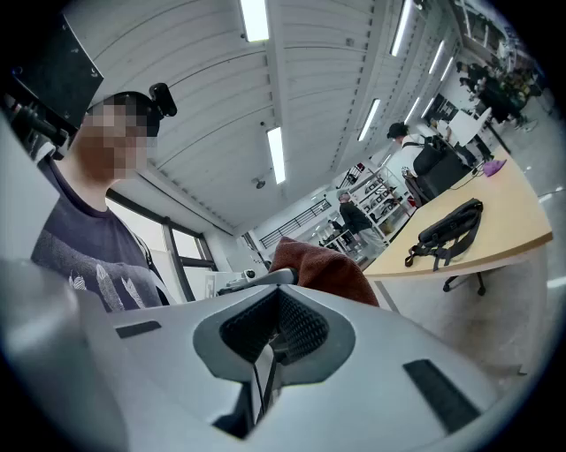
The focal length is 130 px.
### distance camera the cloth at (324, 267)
roughly 13.7 cm

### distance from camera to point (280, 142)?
roughly 174.7 cm

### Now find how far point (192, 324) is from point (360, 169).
roughly 556.0 cm

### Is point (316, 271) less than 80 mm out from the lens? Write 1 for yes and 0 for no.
0

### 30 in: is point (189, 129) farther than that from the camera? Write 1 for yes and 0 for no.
1

